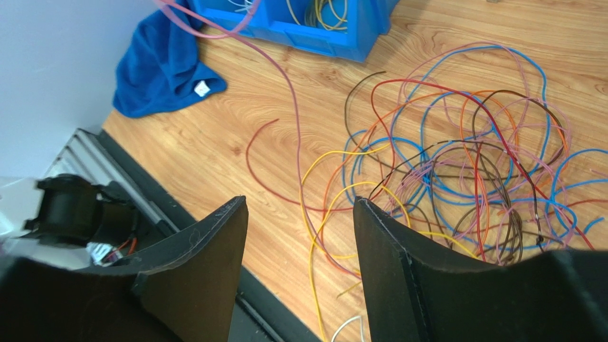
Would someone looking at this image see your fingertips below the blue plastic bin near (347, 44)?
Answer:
Yes.
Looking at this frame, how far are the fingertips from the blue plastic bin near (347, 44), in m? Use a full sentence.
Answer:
From the end effector fingertips to the blue plastic bin near (347, 44) it is 0.270 m.
